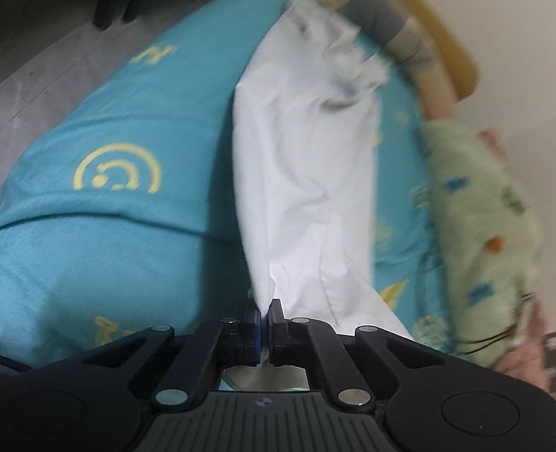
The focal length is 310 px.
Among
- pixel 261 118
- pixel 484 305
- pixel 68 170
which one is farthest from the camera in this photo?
pixel 484 305

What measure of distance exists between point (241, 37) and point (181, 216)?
1.037 ft

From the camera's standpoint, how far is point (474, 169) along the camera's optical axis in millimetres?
581

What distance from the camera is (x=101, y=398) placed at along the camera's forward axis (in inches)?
2.04

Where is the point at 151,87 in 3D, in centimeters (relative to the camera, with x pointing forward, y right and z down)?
(29.6, -13.6, -15.2)

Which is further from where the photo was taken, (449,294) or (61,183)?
(449,294)

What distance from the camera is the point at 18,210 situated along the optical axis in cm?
18.1

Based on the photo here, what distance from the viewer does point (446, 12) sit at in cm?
87.7

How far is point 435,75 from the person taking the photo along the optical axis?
2.505 feet

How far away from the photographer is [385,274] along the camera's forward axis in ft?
1.386

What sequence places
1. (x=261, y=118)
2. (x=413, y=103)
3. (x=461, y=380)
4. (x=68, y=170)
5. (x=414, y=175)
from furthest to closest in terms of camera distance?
1. (x=413, y=103)
2. (x=414, y=175)
3. (x=261, y=118)
4. (x=68, y=170)
5. (x=461, y=380)

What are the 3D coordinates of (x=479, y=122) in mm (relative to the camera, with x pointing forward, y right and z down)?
(1188, 953, -490)

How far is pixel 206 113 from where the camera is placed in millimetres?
319

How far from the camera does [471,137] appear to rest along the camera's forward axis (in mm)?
624

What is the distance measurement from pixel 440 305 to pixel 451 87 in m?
0.943

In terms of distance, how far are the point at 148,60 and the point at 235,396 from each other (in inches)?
15.10

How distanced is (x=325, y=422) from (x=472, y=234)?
629 millimetres

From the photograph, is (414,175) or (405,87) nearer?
(414,175)

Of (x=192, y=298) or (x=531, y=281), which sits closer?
(x=192, y=298)

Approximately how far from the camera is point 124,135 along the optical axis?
25.7 centimetres

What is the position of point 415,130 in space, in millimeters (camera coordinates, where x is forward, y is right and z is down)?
(708, 347, -241)

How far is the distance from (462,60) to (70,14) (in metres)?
1.418

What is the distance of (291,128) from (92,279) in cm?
26.5
